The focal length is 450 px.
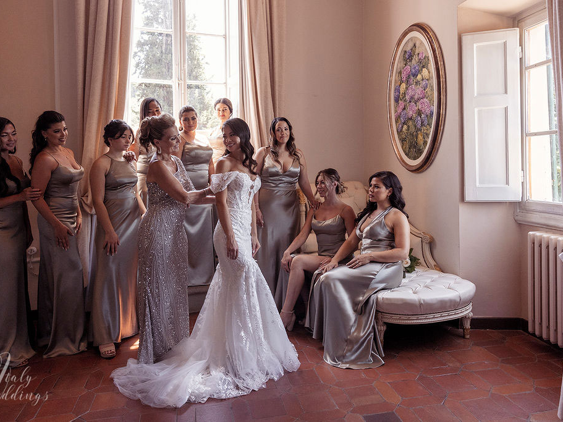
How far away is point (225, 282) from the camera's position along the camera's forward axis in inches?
118

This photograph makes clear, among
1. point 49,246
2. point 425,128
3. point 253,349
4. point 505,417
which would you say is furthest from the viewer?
point 425,128

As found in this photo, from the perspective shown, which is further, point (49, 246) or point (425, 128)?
point (425, 128)

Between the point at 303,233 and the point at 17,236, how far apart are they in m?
2.30

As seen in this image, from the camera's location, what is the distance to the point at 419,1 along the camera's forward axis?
4308 millimetres

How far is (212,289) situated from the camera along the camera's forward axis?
306 cm

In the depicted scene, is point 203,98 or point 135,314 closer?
point 135,314

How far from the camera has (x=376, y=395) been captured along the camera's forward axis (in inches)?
108

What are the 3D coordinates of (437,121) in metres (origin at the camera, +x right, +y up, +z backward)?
(1.38, 0.79, -4.06)

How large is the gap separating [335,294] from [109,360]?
1.77 meters

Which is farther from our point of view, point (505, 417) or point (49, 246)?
point (49, 246)

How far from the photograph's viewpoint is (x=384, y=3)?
16.2 ft

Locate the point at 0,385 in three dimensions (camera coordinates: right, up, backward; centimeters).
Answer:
(-185, -115, -295)

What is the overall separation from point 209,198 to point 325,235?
1.23 meters

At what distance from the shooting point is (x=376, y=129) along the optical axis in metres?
5.24

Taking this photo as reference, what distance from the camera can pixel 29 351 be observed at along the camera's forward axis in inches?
134

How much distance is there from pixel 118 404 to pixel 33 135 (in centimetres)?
203

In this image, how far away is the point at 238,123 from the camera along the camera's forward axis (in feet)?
9.64

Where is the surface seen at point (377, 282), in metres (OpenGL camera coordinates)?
(0.73, -0.54, -3.44)

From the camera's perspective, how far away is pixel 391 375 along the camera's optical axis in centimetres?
304

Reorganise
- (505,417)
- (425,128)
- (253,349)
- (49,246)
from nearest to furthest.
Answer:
(505,417) → (253,349) → (49,246) → (425,128)

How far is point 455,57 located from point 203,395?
10.7 ft

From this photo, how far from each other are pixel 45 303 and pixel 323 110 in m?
3.52
